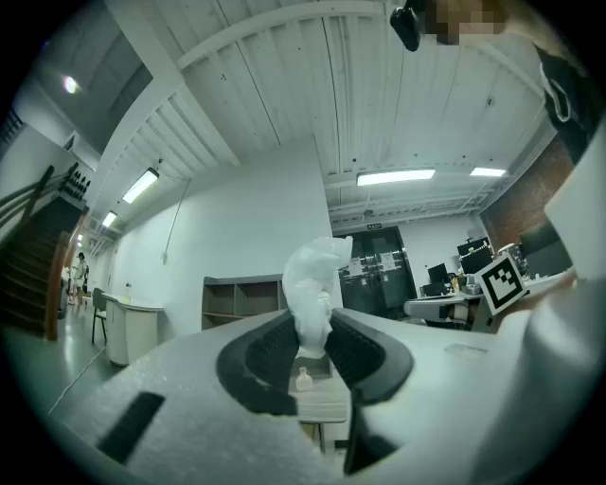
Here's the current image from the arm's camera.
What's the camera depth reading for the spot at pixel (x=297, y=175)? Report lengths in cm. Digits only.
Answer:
126
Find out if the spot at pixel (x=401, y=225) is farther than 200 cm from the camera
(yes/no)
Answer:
Yes
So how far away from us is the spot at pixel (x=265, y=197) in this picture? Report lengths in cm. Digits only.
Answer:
123
